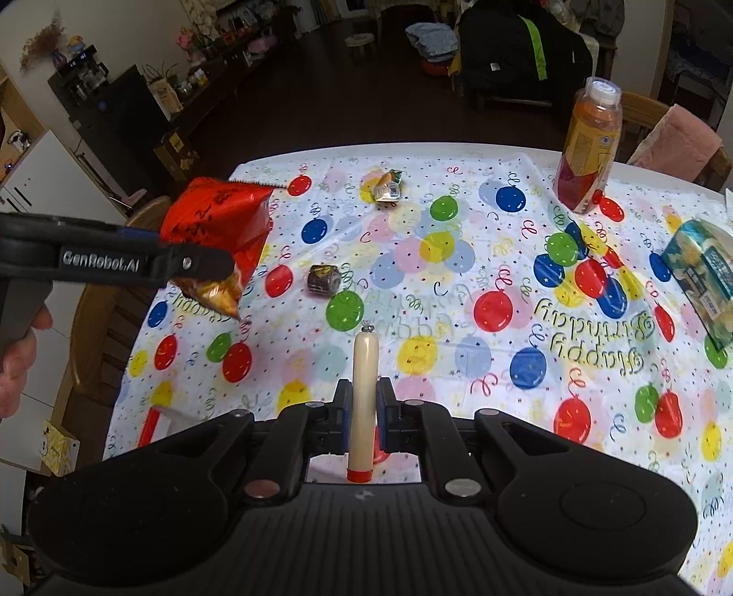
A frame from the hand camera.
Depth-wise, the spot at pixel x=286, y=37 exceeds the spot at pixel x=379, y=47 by 0.54 m.
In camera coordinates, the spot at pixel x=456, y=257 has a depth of 0.40 m.
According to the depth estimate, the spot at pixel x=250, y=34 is 2.54 m from the camera.
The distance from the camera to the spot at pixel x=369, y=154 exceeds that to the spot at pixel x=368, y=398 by 0.40 m.
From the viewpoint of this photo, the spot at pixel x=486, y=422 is 0.08 m away.
